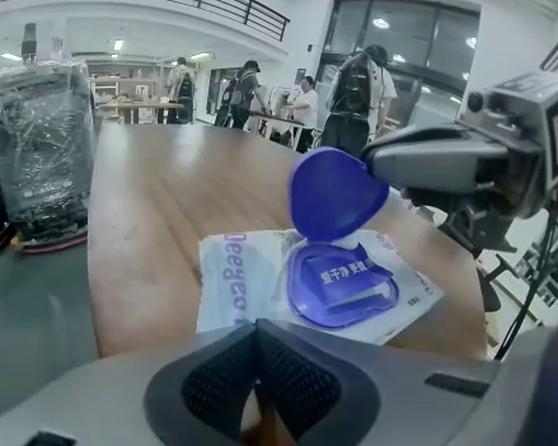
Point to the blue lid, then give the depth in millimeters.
column 337, row 192, 149 mm

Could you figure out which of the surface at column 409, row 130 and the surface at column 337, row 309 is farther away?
The surface at column 409, row 130

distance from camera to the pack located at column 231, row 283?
119 mm

